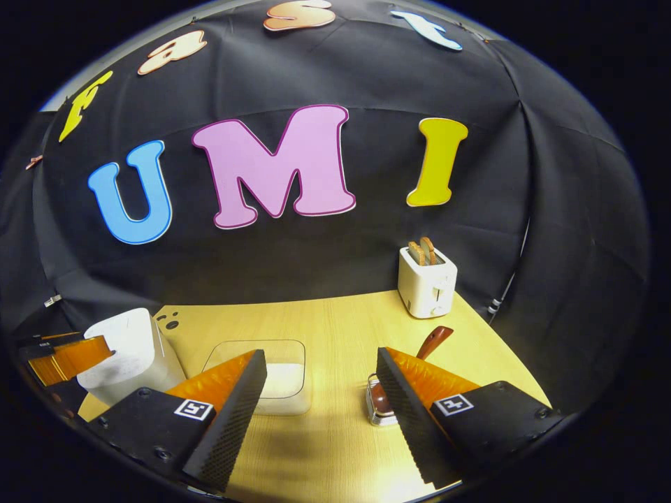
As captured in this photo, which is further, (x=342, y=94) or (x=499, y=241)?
(x=499, y=241)

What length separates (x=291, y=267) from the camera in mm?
633

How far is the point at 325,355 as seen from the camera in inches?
19.06

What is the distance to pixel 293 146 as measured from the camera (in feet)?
1.434

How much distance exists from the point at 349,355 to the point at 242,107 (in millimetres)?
682

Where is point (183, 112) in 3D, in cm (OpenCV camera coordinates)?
(-33.3, -36.9, 33.0)

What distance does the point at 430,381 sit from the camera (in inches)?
3.75

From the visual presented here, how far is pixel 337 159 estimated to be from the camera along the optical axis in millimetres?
476

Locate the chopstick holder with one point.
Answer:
(376, 412)

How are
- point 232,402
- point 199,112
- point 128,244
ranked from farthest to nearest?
point 128,244
point 199,112
point 232,402

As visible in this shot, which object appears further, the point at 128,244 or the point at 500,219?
the point at 500,219

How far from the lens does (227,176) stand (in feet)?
1.451

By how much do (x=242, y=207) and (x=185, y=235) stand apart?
19.5 cm

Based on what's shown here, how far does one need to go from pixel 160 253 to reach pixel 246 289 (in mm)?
305

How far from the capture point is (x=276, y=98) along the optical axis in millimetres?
367

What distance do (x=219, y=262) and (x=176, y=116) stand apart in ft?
1.550

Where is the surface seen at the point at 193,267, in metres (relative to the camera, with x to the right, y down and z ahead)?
(-0.421, 0.051, 0.579)

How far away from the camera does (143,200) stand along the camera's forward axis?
412 millimetres
